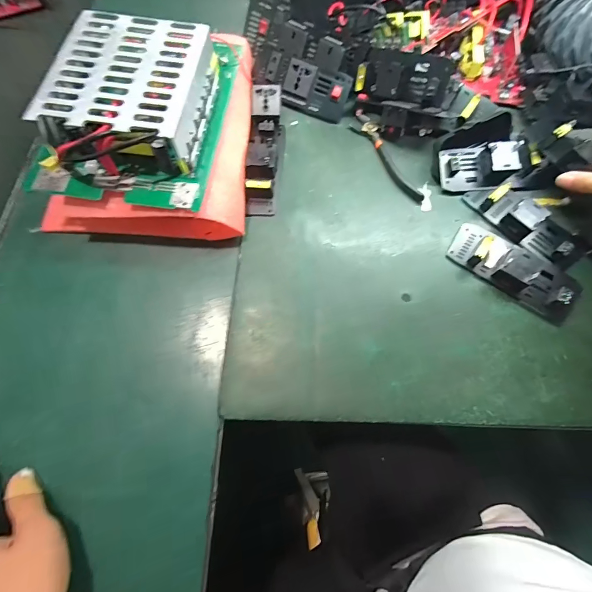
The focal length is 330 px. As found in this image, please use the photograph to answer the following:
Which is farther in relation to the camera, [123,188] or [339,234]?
[339,234]

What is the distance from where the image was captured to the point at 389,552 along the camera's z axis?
1.295 ft

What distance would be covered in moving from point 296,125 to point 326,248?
7.72 inches

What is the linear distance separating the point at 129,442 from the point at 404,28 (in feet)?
2.009

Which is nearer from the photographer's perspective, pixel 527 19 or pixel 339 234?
pixel 339 234

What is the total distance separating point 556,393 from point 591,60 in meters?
0.431

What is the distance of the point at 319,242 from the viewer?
39.1cm

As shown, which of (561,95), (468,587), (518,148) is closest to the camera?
(468,587)

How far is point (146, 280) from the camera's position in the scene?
0.369 m

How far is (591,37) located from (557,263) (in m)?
0.298

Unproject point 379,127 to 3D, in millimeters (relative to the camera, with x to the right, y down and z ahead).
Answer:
(115, -231, 438)

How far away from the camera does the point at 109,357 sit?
343 millimetres

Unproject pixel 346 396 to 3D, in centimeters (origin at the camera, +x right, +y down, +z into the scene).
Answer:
(5.2, 10.2, 33.1)

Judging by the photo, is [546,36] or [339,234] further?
[546,36]

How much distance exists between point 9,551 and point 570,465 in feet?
4.214

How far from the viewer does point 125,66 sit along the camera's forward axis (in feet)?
1.087

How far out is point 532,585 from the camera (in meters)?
0.288

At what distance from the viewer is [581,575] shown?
0.314m

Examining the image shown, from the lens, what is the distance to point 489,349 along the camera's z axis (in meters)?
0.342

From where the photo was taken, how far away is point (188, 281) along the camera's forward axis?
36.9 cm

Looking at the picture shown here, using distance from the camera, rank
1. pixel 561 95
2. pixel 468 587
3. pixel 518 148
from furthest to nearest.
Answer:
pixel 561 95
pixel 518 148
pixel 468 587

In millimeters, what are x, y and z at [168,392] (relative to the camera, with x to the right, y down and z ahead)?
(-128, 98, 334)

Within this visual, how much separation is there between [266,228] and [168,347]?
174 mm
